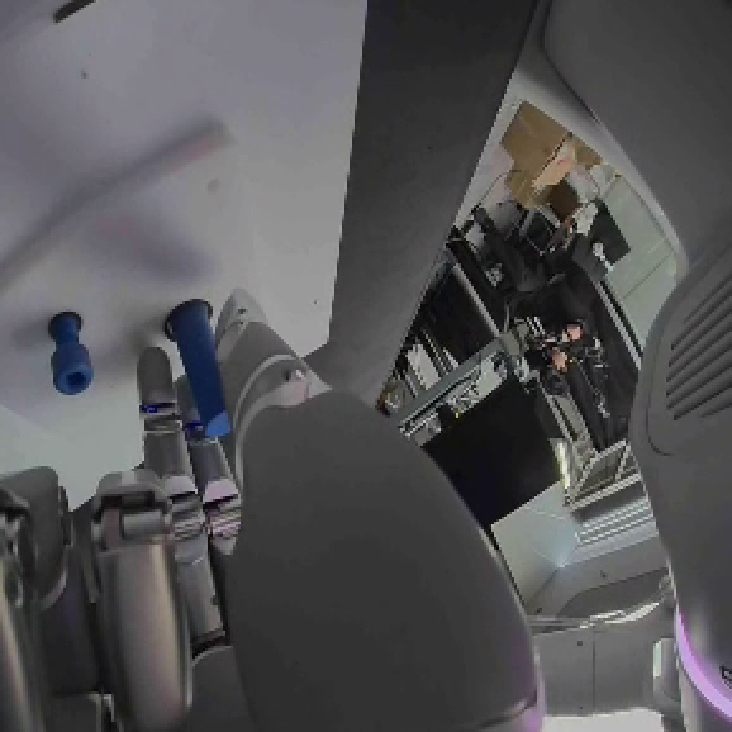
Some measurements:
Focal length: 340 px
Operator: Give me the range from the camera to pixel (523, 436).
Robot: 1240 mm
Operator: Give the 3D distance separating the small blue cylindrical peg located at (196, 368) and pixel (292, 219).
Robot: 65 mm
Operator: How far are pixel (543, 216) and pixel (515, 262) from each other?
Robot: 527 mm
Operator: For pixel (6, 343) and pixel (350, 135), whose distance to the camera is larger?
Robot: pixel (350, 135)
Operator: What distance separates pixel (292, 219) from the camera?
Robot: 141 mm
Operator: Less than 50 mm from the camera: is that where the small blue cylindrical peg located at (196, 368) is? (Y/N)
Robot: N
